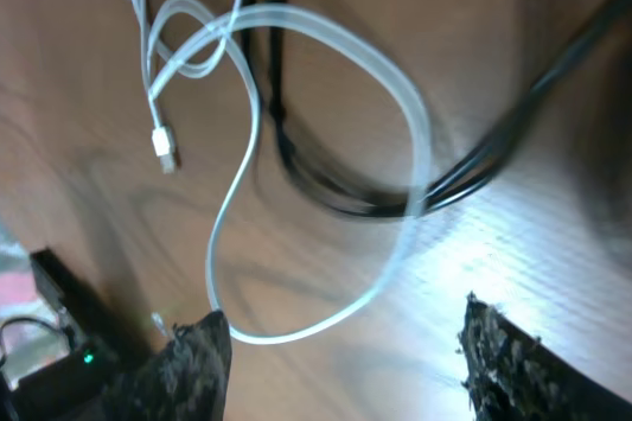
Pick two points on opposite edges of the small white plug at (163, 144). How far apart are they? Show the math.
Physical size: about 2.9 cm
Opposite edges: (158, 128), (173, 171)
Size in the image = sqrt((173 - 158)^2 + (171 - 128)^2) = 46 px
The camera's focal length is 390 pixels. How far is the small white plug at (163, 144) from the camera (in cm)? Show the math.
Depth = focal length * physical size / size in the image = 390 * 2.9 / 46 = 24.6 cm
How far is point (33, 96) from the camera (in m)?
0.373
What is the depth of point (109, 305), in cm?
39.9
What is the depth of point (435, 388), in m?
0.170
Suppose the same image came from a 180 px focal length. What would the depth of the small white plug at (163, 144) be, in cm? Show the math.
Depth = focal length * physical size / size in the image = 180 * 2.9 / 46 = 11.3 cm
